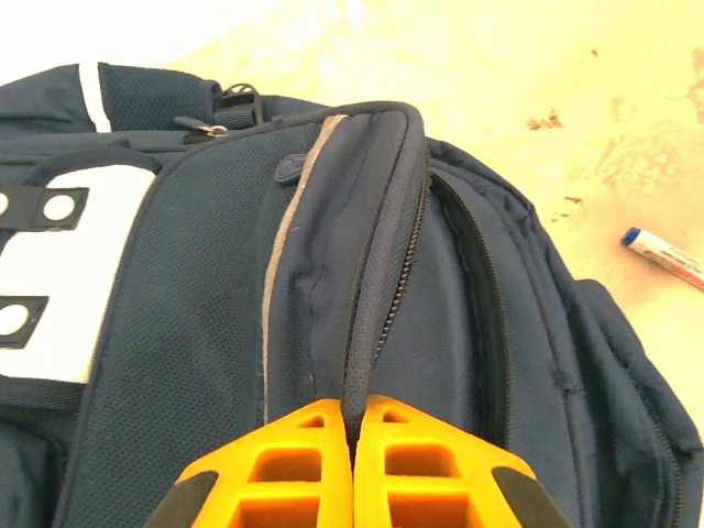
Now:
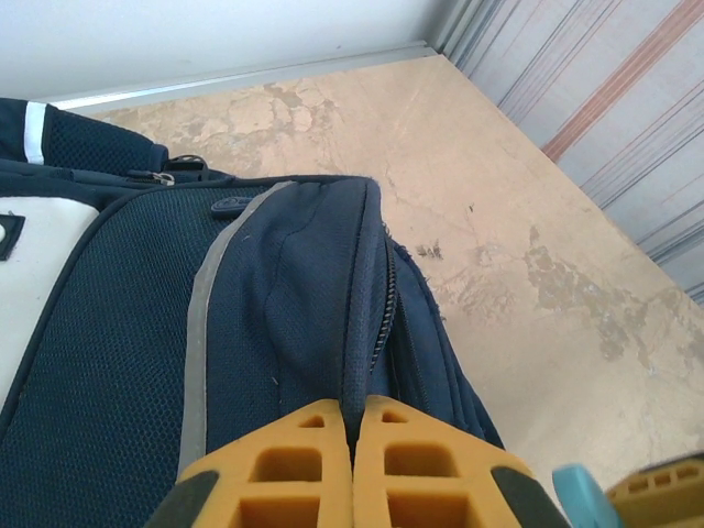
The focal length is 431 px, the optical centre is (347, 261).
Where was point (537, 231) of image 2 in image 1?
[702, 54]
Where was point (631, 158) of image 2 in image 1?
out of view
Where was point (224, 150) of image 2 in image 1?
[277, 73]
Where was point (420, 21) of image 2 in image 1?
out of view
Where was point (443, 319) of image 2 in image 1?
[578, 200]
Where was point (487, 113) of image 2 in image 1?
out of view
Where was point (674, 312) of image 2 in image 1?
out of view
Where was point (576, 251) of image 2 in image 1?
out of view
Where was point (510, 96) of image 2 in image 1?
out of view
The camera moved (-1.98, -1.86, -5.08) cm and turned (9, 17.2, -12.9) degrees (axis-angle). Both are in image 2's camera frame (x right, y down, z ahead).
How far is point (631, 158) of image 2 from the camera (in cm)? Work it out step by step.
In image 1: out of view, so can't triangulate
Depth by eye ≈ 61.1 cm
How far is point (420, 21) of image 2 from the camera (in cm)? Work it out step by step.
In image 1: out of view, so can't triangulate
Depth by eye ≈ 73.0 cm
